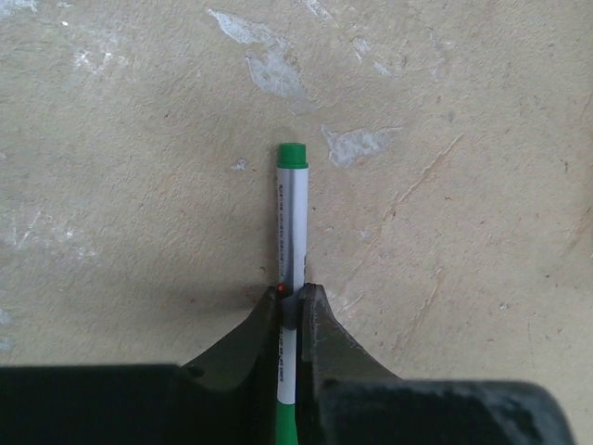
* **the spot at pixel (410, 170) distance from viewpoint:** 15 centimeters
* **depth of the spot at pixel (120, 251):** 13 centimeters
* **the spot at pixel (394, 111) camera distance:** 14 centimeters
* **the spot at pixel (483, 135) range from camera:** 15 centimeters
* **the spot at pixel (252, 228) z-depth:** 14 centimeters
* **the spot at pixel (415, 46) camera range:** 14 centimeters
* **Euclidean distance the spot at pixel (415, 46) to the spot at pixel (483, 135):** 5 centimeters
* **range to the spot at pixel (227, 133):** 13 centimeters
